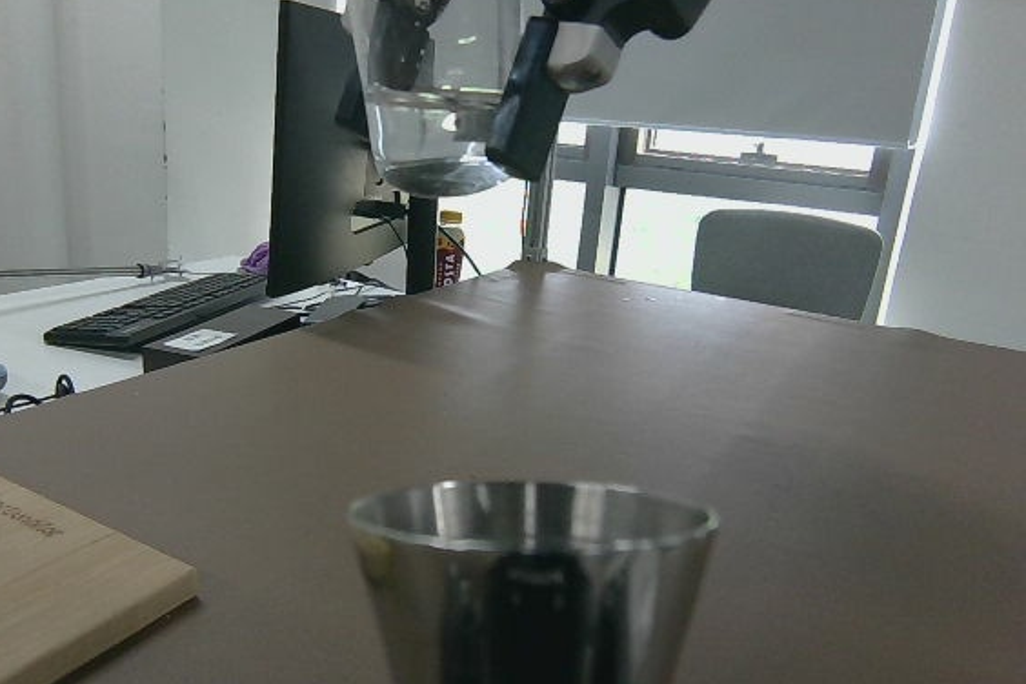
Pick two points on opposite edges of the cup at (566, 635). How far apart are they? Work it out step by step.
True span ≈ 5.1 cm
Edge pixels: (382, 635), (683, 635)
Apparent span = 683 - 382 = 301 px
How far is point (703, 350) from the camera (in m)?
0.990
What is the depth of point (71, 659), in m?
0.390
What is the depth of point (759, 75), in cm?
221.1
